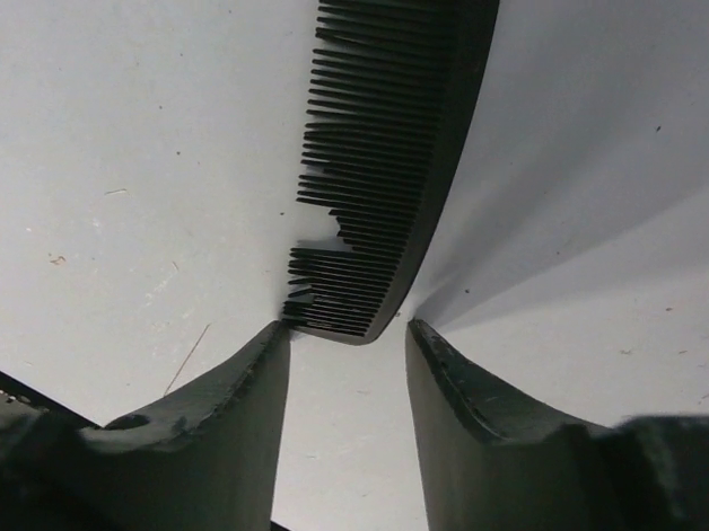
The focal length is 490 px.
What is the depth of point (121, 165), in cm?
11.7
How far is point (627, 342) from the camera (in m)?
0.153
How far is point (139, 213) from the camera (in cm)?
12.5
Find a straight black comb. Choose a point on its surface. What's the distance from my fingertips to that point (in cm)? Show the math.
Where the fingertips would meet: at (347, 328), depth ≈ 14.9 cm
Straight black comb: at (400, 59), depth ≈ 10.0 cm
Ahead = object depth − fingertip depth = 10.0 − 14.9 = -4.9 cm
Right of the fingertips ≈ 1.1 cm
Down from the fingertips ≈ -6.1 cm
Distance = √(ahead² + right² + down²) = √((-4.9)² + 1.1² + (-6.1)²) = 7.9 cm
